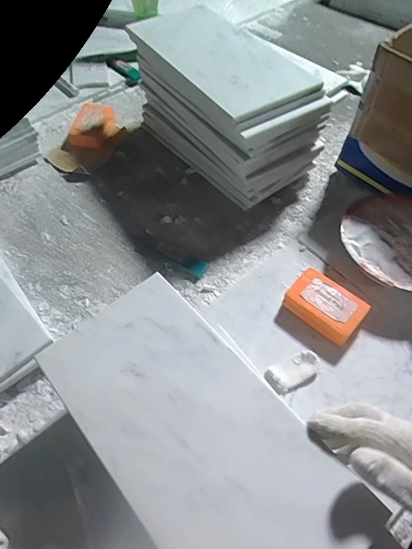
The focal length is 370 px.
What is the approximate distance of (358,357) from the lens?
462 mm

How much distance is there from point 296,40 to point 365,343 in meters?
0.872

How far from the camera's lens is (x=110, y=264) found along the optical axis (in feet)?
1.839

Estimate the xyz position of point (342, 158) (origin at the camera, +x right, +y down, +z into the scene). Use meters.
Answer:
(0.228, -0.195, 0.627)

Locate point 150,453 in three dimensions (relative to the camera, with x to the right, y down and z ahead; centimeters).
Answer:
(-4.7, 15.1, 31.3)

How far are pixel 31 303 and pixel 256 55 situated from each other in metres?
0.485

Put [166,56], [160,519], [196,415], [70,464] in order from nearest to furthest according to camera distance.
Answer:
[160,519], [196,415], [70,464], [166,56]

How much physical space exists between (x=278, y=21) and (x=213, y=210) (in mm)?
761

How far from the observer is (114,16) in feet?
3.360

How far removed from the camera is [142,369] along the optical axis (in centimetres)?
35.6

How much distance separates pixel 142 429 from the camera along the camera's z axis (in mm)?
324

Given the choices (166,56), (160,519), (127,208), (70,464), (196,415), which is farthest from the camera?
(127,208)

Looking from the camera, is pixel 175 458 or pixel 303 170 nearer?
pixel 175 458

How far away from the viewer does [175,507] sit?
0.294 m

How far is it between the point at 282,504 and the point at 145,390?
0.147m

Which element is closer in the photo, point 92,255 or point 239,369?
point 239,369

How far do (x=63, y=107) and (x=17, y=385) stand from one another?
0.604 metres

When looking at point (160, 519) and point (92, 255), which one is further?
point (92, 255)

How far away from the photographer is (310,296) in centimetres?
47.4

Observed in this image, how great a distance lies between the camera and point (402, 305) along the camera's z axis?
49.3 centimetres

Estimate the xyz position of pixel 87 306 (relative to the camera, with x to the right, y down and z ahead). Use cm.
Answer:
(-16.5, 4.5, 52.1)

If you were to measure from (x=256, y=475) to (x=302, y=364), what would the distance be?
0.172m

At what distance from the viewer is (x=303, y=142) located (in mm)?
562
